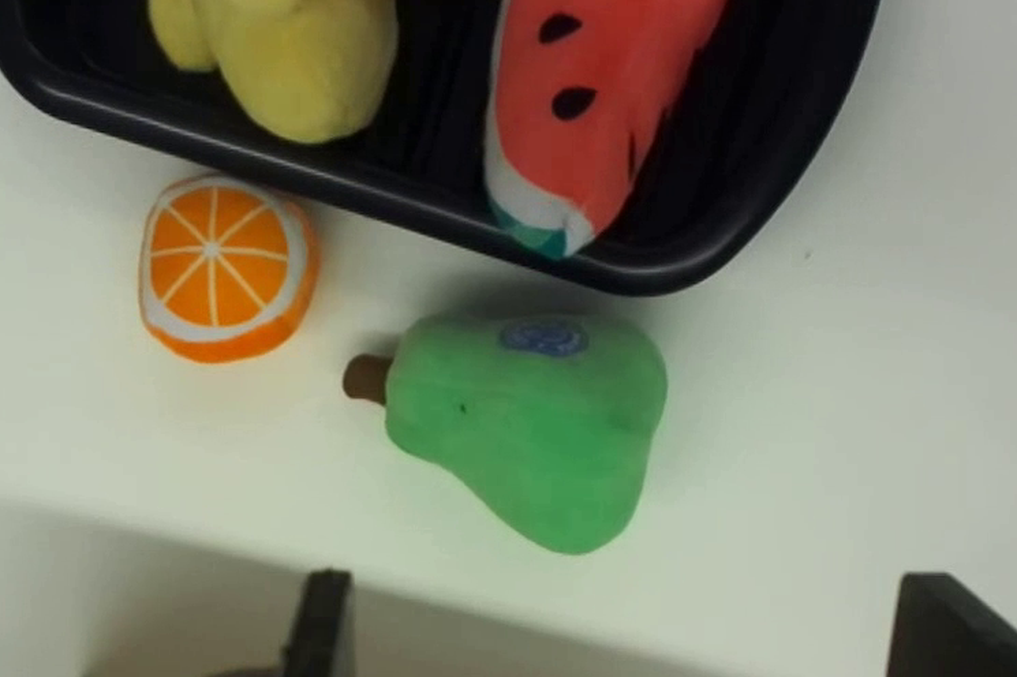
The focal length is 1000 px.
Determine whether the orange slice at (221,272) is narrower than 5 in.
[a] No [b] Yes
[b] Yes
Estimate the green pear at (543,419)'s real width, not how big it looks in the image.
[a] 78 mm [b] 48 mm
[a] 78 mm
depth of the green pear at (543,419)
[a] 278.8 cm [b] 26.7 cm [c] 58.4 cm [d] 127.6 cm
[b] 26.7 cm
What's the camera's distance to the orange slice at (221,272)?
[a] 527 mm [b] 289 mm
[b] 289 mm
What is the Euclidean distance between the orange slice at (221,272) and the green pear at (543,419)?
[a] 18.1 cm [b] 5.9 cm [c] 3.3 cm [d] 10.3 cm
[d] 10.3 cm
